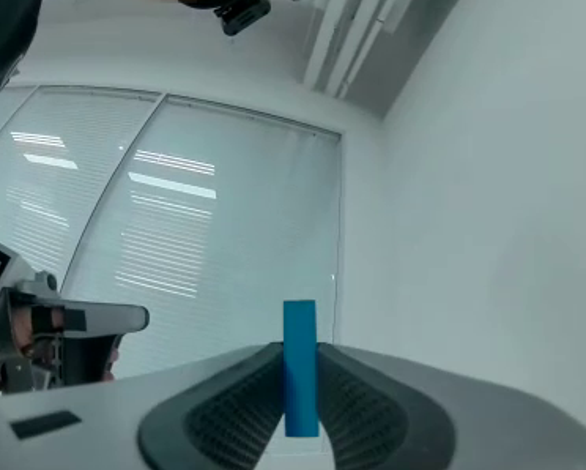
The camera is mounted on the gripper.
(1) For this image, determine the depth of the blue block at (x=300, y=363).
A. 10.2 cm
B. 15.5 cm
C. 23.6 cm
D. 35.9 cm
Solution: A
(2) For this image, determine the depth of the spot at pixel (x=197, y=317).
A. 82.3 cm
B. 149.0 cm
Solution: A
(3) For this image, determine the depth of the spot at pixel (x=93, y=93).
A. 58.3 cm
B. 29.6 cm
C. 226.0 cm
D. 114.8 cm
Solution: D
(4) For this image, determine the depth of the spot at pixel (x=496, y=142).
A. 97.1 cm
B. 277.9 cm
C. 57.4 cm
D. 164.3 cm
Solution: C
